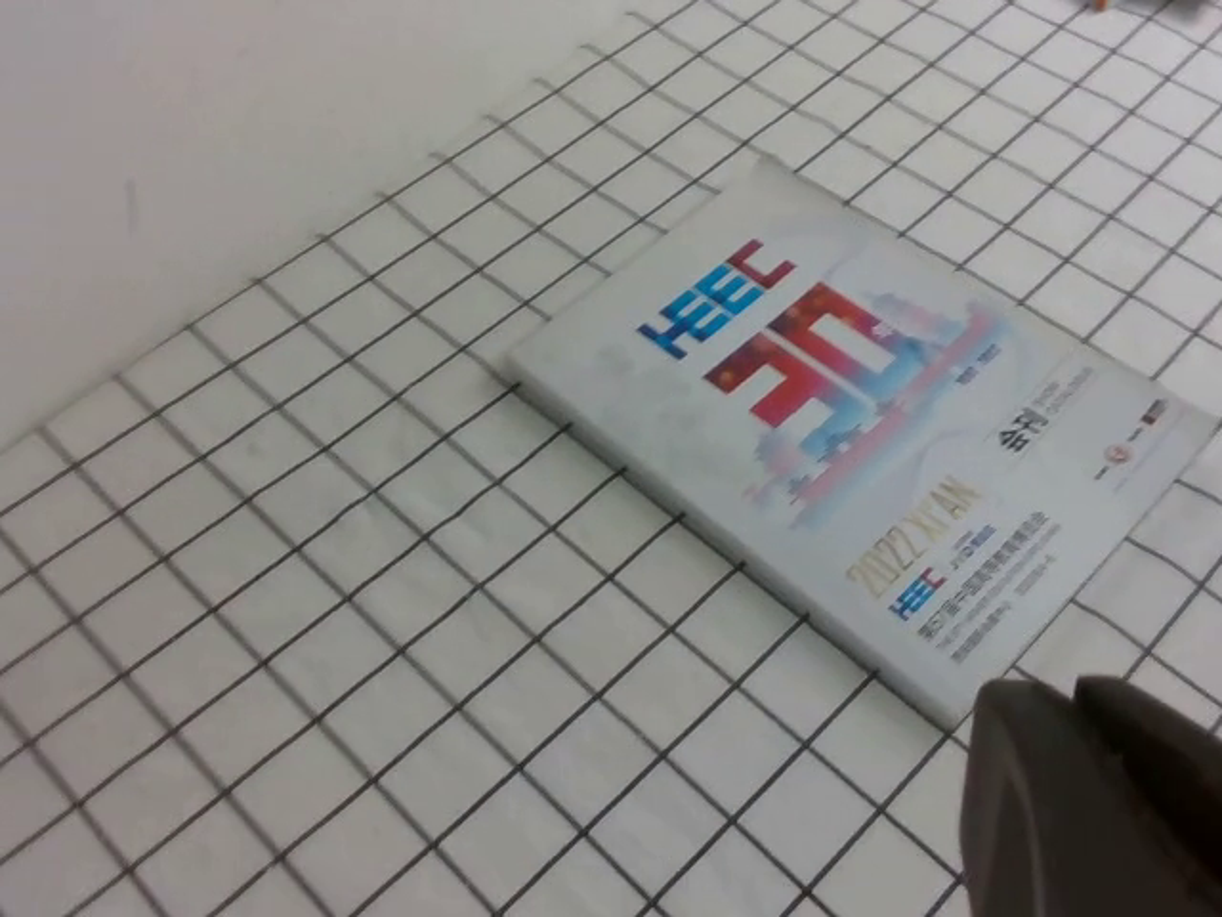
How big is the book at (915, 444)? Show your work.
Physical size ≈ 29.4 cm
Endpoints: (661, 240), (1084, 579)
Apparent size = sqrt((1084 - 661)^2 + (579 - 240)^2) = 542 px
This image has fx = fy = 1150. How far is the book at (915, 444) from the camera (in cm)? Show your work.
Distance from the camera = focal length * physical size / apparent size = 1150 * 29.4 / 542 = 62.4 cm
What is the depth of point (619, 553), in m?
0.560
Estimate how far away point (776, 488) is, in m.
0.567
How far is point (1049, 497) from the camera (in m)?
0.565
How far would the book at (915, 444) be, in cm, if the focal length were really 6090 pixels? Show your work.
Distance from the camera = focal length * physical size / apparent size = 6090 * 29.4 / 542 = 330.3 cm
